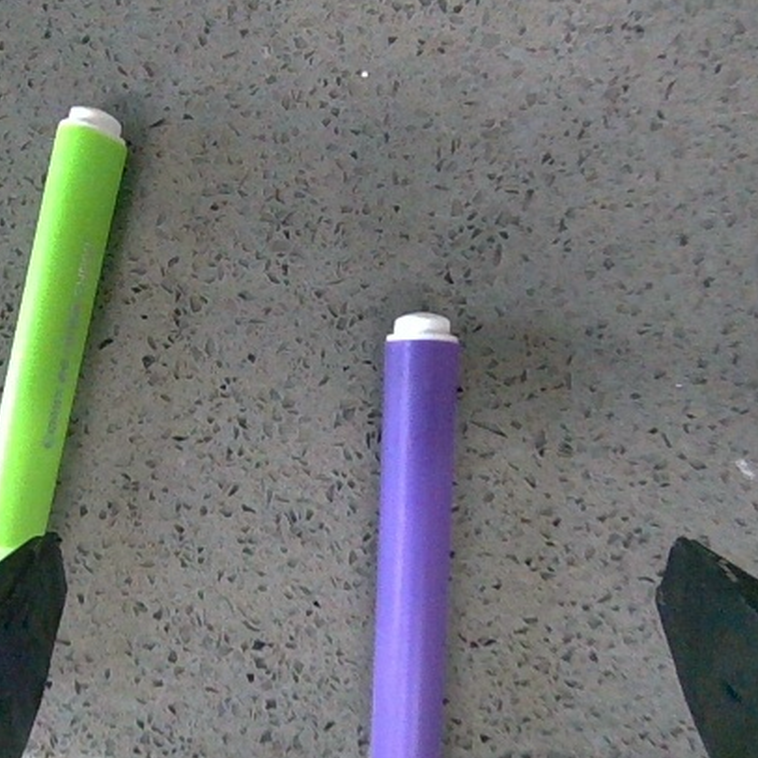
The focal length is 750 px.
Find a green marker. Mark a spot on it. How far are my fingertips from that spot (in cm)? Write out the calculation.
Where the fingertips would meet: at (352, 567), depth ≈ 10.2 cm
Green marker: at (90, 148), depth ≈ 16.2 cm
Forward = object depth - fingertip depth = 16.2 - 10.2 = 6.0 cm
Right of the fingertips ≈ -5.2 cm
Down from the fingertips ≈ -7.9 cm
Distance = √(forward² + right² + down²) = √(6.0² + (-5.2)² + (-7.9)²) = 11.2 cm
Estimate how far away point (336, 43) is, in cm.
17.2
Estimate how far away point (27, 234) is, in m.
0.175
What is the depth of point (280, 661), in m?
0.168
